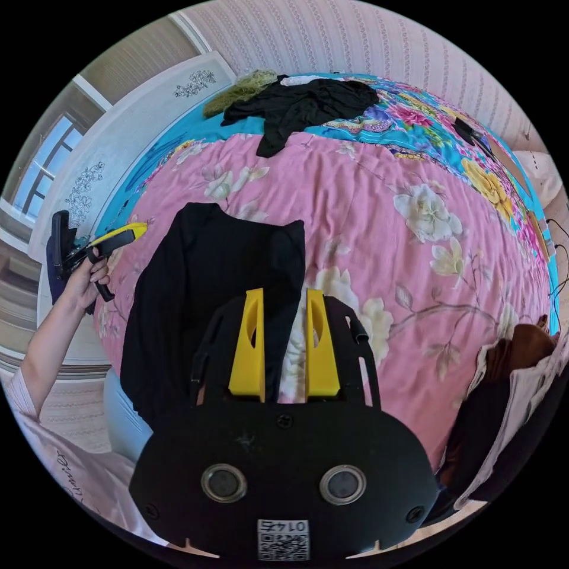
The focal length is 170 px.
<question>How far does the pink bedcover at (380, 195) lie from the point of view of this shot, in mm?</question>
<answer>237</answer>
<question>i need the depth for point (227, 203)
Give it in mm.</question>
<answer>326</answer>
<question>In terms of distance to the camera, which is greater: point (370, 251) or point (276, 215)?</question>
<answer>point (276, 215)</answer>
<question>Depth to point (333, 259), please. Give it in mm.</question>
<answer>245</answer>
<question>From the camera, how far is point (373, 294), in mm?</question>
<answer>221</answer>
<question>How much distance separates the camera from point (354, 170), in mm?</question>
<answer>262</answer>
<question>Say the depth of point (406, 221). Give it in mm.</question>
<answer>219</answer>
